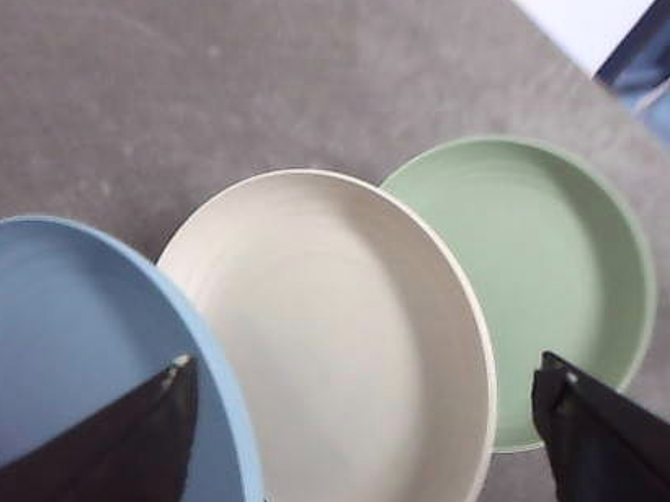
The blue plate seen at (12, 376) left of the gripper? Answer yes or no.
Yes
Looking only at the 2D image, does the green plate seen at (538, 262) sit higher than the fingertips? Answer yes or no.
Yes
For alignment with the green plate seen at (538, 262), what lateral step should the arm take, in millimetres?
116 mm right
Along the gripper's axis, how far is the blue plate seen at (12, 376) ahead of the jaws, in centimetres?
15.4 cm
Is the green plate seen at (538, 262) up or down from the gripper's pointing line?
Down
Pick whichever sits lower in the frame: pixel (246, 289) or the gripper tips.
The gripper tips
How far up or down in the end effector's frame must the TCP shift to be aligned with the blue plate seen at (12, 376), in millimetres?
94 mm down
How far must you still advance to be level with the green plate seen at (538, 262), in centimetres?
35.1 cm
